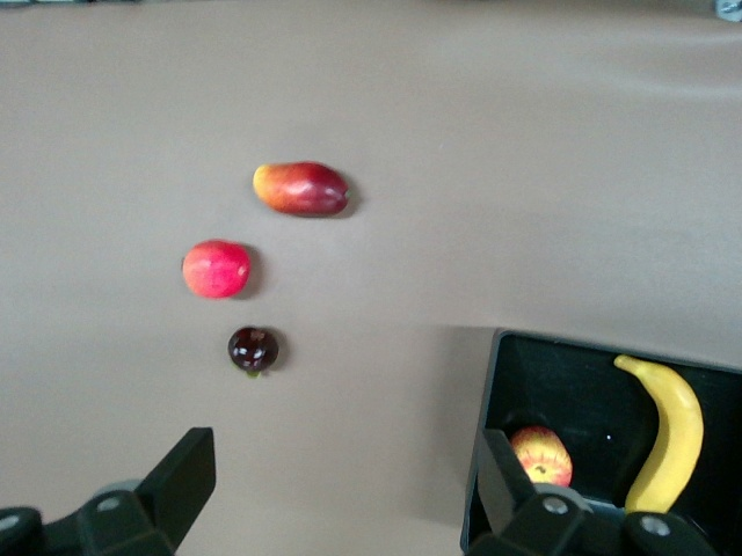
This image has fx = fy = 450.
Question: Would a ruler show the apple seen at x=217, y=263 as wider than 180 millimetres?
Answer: No.

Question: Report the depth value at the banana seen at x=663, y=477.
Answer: Around 48.3 centimetres.

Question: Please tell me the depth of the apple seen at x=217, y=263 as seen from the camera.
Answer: Around 53.6 centimetres.

